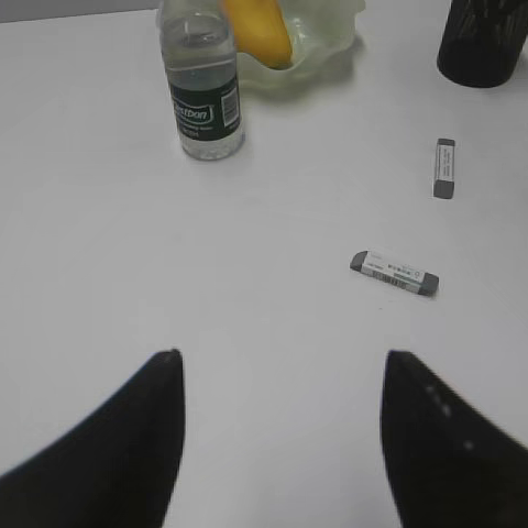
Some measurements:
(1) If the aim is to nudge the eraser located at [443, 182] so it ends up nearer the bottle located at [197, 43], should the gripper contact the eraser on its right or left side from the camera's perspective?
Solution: Right.
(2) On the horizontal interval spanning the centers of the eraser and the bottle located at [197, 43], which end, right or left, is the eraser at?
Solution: Right.
